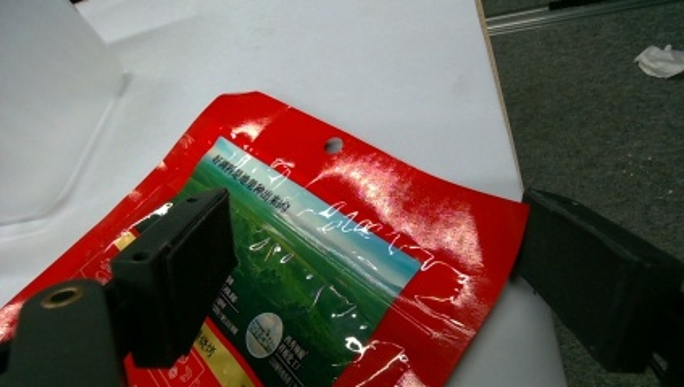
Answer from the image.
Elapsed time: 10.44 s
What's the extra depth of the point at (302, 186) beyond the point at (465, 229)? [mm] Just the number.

29

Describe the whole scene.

A glossy red packet with a green landscape picture and printed text lies on a white surface, between two black gripper jaws. A whitish translucent object stands at the upper left. To the right is a dark grey floor with a crumpled white scrap on it.

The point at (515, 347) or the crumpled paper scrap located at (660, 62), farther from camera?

crumpled paper scrap located at (660, 62)

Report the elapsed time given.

The elapsed time is 10.44 s.

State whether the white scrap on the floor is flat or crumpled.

Crumpled

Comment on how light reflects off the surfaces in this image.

Bright, uneven glare shows on the glossy packaging, while the rest of the scene is lit fairly dimly.

